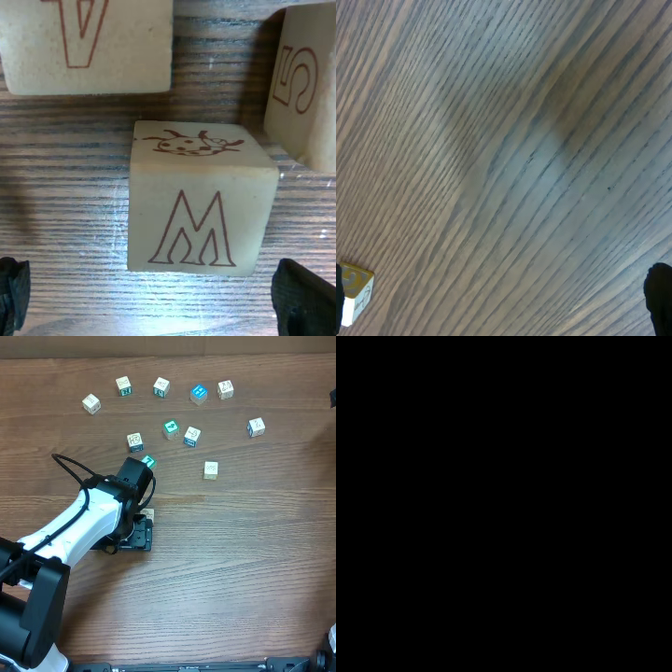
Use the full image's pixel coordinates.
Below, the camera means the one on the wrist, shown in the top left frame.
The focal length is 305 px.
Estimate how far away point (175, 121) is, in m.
0.088
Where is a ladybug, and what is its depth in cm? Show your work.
Location: (190, 144)
Opposite edges: (158, 142), (240, 144)
Apparent span = sqrt((240 - 158)^2 + (144 - 142)^2) = 82 px
True span: about 2.0 cm
Distance from the camera = focal length * true span / apparent span = 305 * 2.0 / 82 = 7.4 cm
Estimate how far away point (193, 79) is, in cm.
8.2
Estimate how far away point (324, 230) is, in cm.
10.2
